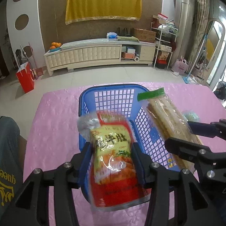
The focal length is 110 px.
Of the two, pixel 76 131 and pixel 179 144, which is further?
pixel 76 131

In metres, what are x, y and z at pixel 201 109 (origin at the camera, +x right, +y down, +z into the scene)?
(0.471, -0.023, 0.418)

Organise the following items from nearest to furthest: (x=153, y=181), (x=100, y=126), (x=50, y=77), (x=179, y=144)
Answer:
(x=153, y=181), (x=179, y=144), (x=100, y=126), (x=50, y=77)

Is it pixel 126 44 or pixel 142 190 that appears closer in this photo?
pixel 142 190

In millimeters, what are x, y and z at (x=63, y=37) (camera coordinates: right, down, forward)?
(-792, -1238, 1281)

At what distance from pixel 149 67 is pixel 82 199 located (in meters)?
1.90

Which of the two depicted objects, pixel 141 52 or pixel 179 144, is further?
pixel 141 52

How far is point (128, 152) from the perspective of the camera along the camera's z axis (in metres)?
0.10

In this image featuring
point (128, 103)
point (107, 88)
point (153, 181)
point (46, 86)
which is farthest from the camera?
point (46, 86)

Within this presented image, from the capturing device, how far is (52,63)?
1.26 metres

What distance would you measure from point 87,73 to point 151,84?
111.7cm

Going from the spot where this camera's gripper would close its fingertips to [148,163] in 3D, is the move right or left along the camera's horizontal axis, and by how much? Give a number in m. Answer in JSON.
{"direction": "right", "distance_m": 0.032}

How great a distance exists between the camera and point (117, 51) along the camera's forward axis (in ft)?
4.53

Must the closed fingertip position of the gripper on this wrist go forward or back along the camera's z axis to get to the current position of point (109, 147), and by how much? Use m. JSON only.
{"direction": "back", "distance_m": 0.025}

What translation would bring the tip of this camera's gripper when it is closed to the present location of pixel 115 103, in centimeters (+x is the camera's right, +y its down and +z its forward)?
(0.8, -6.7, 17.8)

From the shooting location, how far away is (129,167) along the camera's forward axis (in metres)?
0.09

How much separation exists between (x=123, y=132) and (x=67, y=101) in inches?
14.08

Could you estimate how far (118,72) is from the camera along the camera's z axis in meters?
1.43

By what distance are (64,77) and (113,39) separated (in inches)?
35.01

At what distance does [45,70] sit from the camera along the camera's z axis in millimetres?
1535

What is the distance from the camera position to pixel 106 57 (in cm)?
142.7

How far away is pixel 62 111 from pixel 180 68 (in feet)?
6.43

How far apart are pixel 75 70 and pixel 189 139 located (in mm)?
1653

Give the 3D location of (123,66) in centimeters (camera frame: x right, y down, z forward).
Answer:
(16.3, -73.0, 155.7)

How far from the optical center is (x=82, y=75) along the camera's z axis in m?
1.36

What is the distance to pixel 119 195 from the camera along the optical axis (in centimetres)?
7.6

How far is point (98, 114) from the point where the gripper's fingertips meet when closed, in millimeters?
42
